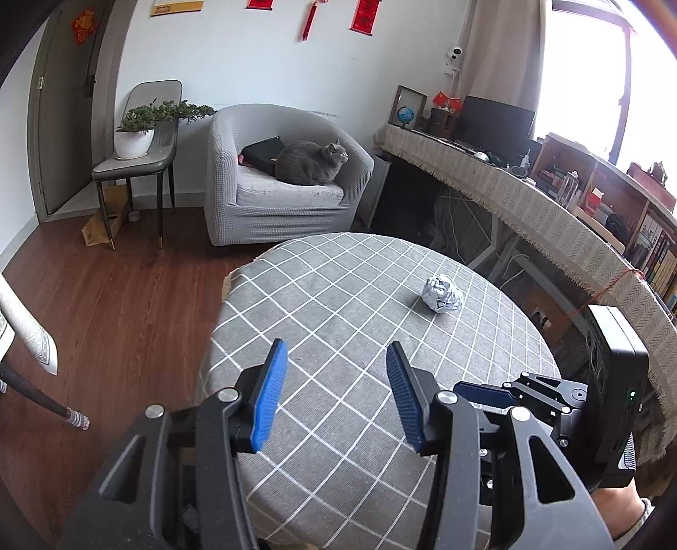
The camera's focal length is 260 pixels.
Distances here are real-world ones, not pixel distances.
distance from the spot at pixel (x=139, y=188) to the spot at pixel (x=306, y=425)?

Somewhere around 170.1 centimetres.

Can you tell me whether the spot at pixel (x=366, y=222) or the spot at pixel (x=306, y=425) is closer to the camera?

Should be the spot at pixel (x=306, y=425).

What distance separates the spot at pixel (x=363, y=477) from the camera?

It's about 15.3 centimetres away.

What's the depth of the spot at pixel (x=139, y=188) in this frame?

I'd say 118.7 centimetres.

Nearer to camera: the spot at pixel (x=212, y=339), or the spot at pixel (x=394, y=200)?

The closer one is the spot at pixel (x=212, y=339).

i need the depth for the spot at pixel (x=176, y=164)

Depth: 119.8 centimetres.

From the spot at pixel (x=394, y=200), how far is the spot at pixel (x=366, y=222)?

About 24.4 centimetres.

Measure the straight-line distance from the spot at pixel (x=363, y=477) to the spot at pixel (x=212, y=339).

Around 17.6 centimetres, point to point.

